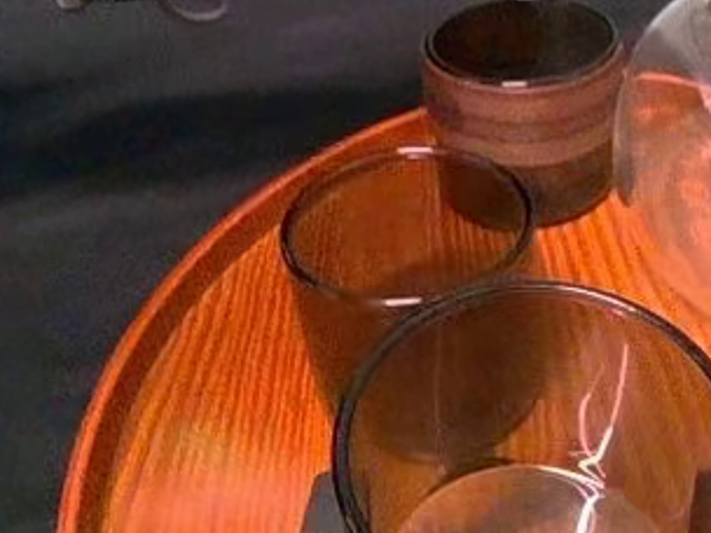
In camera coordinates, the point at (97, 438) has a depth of 27.1 centimeters.
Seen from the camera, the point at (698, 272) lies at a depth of 26.4 centimeters.
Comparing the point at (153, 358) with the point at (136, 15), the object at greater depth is the point at (136, 15).
